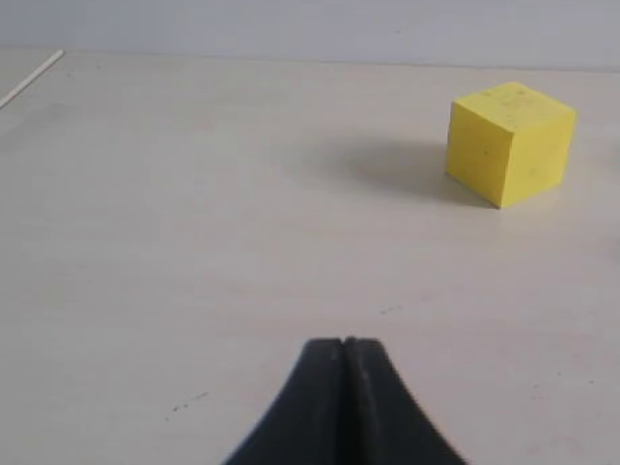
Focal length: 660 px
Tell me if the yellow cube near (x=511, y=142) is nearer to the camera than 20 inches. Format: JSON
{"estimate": true}
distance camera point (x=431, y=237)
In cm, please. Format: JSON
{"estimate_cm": 42.7}
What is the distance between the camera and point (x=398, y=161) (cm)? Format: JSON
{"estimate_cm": 50.5}
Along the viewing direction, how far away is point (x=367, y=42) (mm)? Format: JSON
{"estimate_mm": 645}
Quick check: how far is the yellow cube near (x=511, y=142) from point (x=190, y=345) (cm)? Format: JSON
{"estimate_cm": 23.3}
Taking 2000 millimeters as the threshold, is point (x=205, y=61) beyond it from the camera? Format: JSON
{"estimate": false}
